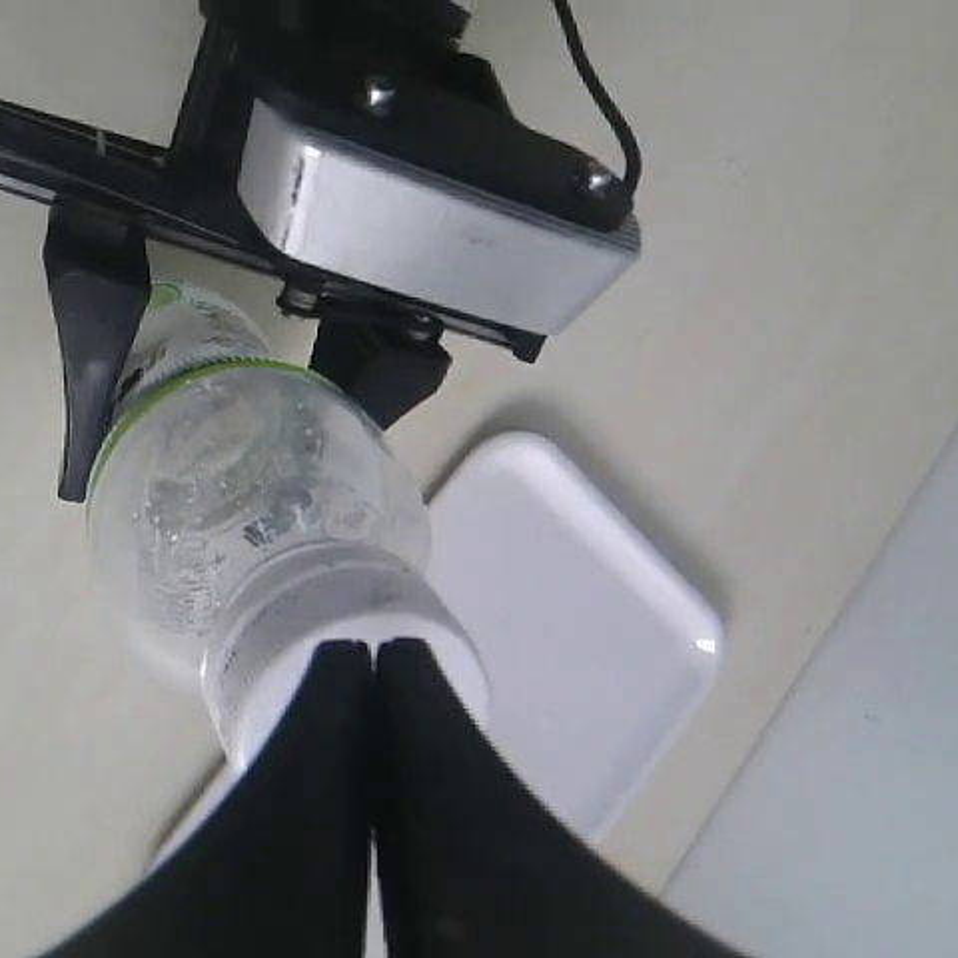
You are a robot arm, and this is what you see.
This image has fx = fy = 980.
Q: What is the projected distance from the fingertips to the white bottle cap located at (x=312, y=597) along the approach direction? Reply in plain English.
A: The white bottle cap located at (x=312, y=597) lies ahead of the gripper tips, along the gripper axis, by 24 mm.
